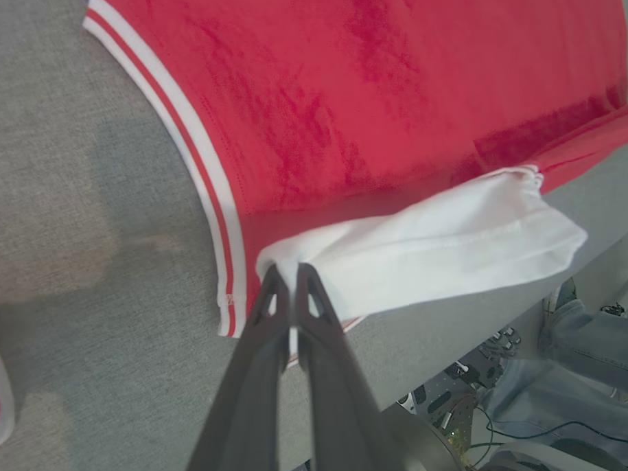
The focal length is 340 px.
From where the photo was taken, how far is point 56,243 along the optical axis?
0.462ft

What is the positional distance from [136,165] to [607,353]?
3.257ft

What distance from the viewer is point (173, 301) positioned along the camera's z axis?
0.170 meters

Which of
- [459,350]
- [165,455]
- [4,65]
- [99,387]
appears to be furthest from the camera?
[459,350]

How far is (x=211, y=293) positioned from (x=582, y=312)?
3.304 ft

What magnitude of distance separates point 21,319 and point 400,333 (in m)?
0.239

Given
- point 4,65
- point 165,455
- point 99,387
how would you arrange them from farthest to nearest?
point 165,455
point 99,387
point 4,65

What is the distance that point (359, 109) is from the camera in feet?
0.638

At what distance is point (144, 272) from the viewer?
160mm

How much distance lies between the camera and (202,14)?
151mm

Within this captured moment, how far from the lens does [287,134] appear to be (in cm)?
17.6

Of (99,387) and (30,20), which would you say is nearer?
(30,20)

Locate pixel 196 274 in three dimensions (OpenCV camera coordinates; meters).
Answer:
(-0.062, 0.020, 0.174)

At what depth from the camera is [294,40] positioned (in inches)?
6.76

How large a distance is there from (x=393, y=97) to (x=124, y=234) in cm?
16.6

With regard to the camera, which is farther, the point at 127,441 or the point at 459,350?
the point at 459,350

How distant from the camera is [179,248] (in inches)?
6.60

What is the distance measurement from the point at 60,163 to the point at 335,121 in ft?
0.441

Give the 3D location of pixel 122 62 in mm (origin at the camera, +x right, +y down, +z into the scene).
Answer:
(-84, -76, 144)

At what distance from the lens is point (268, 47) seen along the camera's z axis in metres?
0.166

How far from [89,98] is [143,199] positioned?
48 mm

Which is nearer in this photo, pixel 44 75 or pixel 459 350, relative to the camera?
pixel 44 75

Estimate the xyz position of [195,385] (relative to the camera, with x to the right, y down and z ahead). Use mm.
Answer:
(-66, 85, 183)
